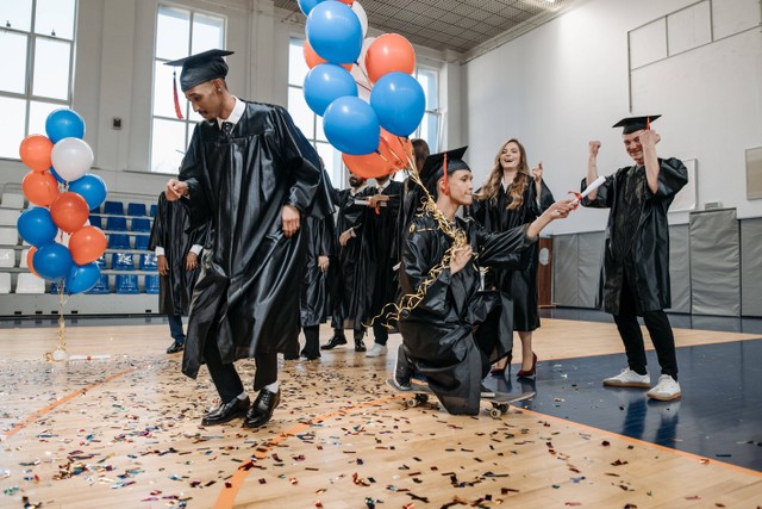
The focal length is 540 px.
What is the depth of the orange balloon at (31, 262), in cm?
469.5
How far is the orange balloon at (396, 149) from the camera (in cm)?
393.4
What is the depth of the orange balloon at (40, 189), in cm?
464.1
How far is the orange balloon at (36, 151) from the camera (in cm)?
466.8
